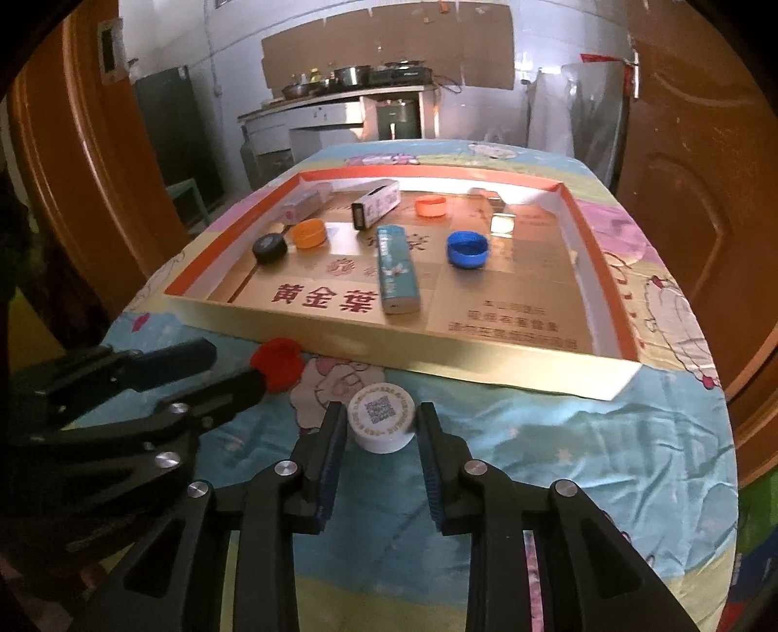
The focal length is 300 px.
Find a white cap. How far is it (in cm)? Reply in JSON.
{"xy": [382, 423], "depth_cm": 11.6}
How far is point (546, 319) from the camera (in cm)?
16.2
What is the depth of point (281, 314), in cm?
14.6
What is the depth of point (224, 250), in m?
0.23
